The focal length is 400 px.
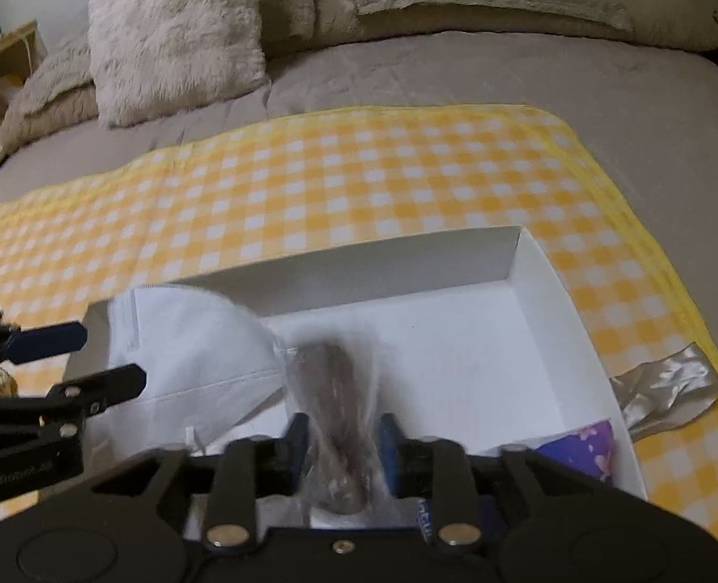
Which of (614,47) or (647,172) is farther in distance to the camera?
(614,47)

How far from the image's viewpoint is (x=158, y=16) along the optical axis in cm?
48.6

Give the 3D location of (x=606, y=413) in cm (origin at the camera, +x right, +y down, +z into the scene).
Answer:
(12.5, 5.8, 16.4)

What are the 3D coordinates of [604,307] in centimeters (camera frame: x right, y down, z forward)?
(18.3, 0.8, 25.6)

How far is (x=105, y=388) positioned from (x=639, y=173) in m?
0.52

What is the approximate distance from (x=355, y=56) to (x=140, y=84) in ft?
1.27

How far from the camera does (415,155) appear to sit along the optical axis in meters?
0.40

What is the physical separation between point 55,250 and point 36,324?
122 mm

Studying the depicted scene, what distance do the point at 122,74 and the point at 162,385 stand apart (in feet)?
2.10

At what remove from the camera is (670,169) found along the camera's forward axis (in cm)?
36.1

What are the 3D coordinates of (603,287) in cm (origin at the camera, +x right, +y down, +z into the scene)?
(19.1, -0.7, 26.7)

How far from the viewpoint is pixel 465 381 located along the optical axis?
0.23m

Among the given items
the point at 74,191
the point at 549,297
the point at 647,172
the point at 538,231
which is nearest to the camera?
the point at 549,297

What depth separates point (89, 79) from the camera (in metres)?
0.60

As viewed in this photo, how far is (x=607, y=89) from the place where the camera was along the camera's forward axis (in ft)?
1.64

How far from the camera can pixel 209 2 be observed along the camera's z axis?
0.49 metres

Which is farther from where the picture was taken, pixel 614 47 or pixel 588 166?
pixel 614 47

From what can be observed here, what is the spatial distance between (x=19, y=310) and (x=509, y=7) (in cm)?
99.9

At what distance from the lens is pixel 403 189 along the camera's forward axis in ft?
1.19

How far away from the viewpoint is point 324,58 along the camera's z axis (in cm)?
65.2

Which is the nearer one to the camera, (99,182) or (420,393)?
(420,393)

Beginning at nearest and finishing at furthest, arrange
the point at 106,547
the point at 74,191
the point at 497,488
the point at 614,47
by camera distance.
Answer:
1. the point at 106,547
2. the point at 497,488
3. the point at 74,191
4. the point at 614,47

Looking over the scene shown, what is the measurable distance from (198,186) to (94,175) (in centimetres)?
24.9
